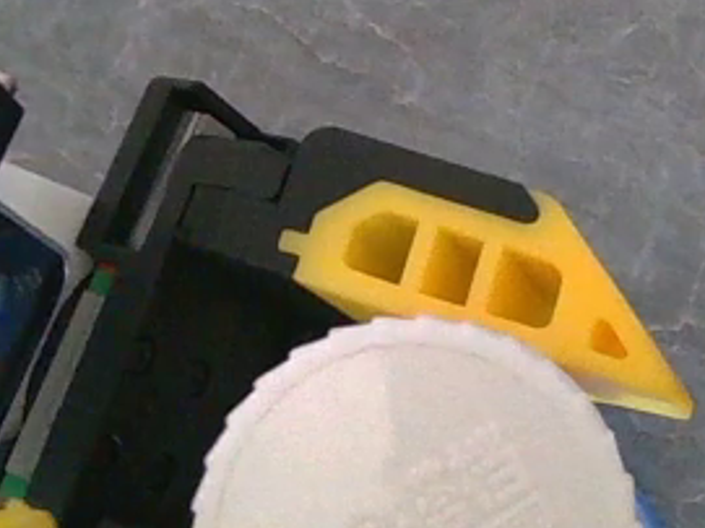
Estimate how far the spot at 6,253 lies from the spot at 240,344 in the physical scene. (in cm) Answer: 6.1cm
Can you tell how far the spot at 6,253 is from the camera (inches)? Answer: 4.9in
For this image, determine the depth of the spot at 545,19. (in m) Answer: 0.387m
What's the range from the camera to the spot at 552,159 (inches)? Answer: 14.9in
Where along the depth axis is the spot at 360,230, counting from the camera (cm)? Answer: 15.8cm
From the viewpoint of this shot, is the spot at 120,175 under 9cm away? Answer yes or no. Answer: no
